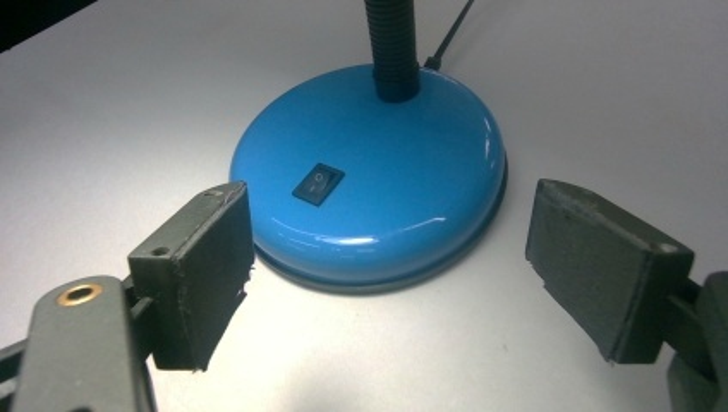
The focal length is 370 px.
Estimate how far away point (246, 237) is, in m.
0.093
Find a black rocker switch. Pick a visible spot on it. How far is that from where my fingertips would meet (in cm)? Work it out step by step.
Where the fingertips would meet: pixel (392, 227), depth ≈ 11.2 cm
Black rocker switch: pixel (318, 182), depth ≈ 16.8 cm
Ahead = object depth - fingertip depth = 16.8 - 11.2 = 5.6 cm
Right of the fingertips ≈ -2.9 cm
Down from the fingertips ≈ -1.7 cm
Distance = sqrt(ahead^2 + right^2 + down^2) = sqrt(5.6^2 + (-2.9)^2 + (-1.7)^2) = 6.5 cm
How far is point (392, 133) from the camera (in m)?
0.181
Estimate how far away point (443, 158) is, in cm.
16.8
